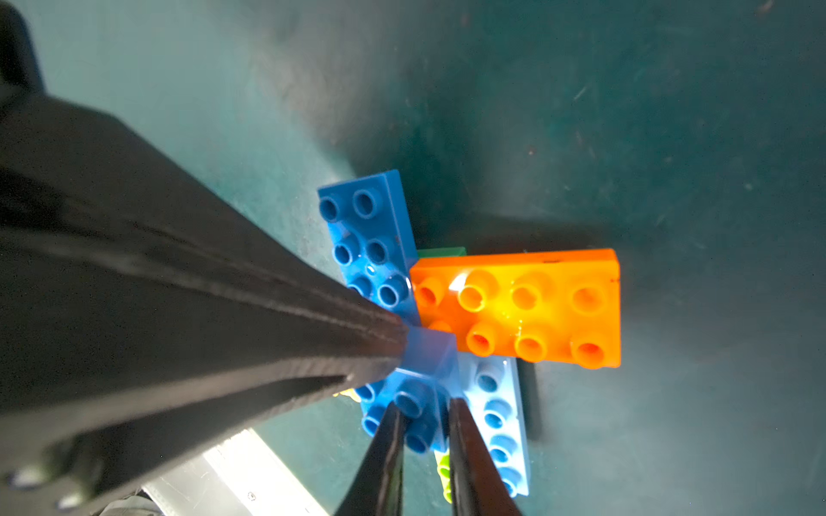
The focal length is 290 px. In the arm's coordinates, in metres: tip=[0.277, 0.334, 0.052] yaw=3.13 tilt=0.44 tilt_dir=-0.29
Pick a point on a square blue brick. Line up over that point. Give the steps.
Square blue brick: at (431, 353)
Where the gripper would land: (416, 420)
Gap right in the image ~ 0.003 m
Gap up in the image ~ 0.021 m
Image right, in the arm's axes = (cos(yaw), sin(yaw)) = (cos(3.13), sin(3.13)) = (-1.000, 0.012)
Image up, in the arm's axes = (-sin(yaw), cos(yaw)) = (-0.012, -1.000)
Move = gap right * image right + gap up * image up = 0.003 * (-1.000, 0.012) + 0.021 * (-0.012, -1.000) = (-0.003, -0.021) m
Target = tip + move = (0.277, 0.334) + (-0.003, -0.021) = (0.274, 0.313) m
Distance to move = sqrt((-0.003)**2 + (-0.021)**2) = 0.021 m
Lined up before the move (within 0.02 m)? 0.021 >= 0.02, so no
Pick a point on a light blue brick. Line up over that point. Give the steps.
Light blue brick: at (495, 416)
Where the gripper would land: (416, 420)
Gap right in the image ~ 0.023 m
Gap up in the image ~ -0.013 m
Image right, in the arm's axes = (cos(yaw), sin(yaw)) = (cos(3.13), sin(3.13)) = (-1.000, 0.012)
Image up, in the arm's axes = (-sin(yaw), cos(yaw)) = (-0.012, -1.000)
Move = gap right * image right + gap up * image up = 0.023 * (-1.000, 0.012) + (-0.013) * (-0.012, -1.000) = (-0.023, 0.013) m
Target = tip + move = (0.277, 0.334) + (-0.023, 0.013) = (0.254, 0.347) m
Distance to move = sqrt((-0.023)**2 + 0.013**2) = 0.026 m
Lined up before the move (within 0.02 m)? 0.026 >= 0.02, so no
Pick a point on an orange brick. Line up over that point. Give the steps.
Orange brick: at (523, 308)
Where the gripper would land: (416, 420)
Gap right in the image ~ 0.028 m
Gap up in the image ~ 0.036 m
Image right, in the arm's axes = (cos(yaw), sin(yaw)) = (cos(3.13), sin(3.13)) = (-1.000, 0.012)
Image up, in the arm's axes = (-sin(yaw), cos(yaw)) = (-0.012, -1.000)
Move = gap right * image right + gap up * image up = 0.028 * (-1.000, 0.012) + 0.036 * (-0.012, -1.000) = (-0.028, -0.036) m
Target = tip + move = (0.277, 0.334) + (-0.028, -0.036) = (0.249, 0.298) m
Distance to move = sqrt((-0.028)**2 + (-0.036)**2) = 0.046 m
Lined up before the move (within 0.02 m)? 0.046 >= 0.02, so no
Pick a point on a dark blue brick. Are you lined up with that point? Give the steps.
Dark blue brick: at (366, 233)
Where the gripper would land: (416, 420)
Gap right in the image ~ -0.029 m
Gap up in the image ~ 0.051 m
Image right, in the arm's axes = (cos(yaw), sin(yaw)) = (cos(3.13), sin(3.13)) = (-1.000, 0.012)
Image up, in the arm's axes = (-sin(yaw), cos(yaw)) = (-0.012, -1.000)
Move = gap right * image right + gap up * image up = -0.029 * (-1.000, 0.012) + 0.051 * (-0.012, -1.000) = (0.028, -0.051) m
Target = tip + move = (0.277, 0.334) + (0.028, -0.051) = (0.305, 0.283) m
Distance to move = sqrt(0.028**2 + (-0.051)**2) = 0.058 m
Lined up (within 0.02 m)? 0.058 >= 0.02, so no
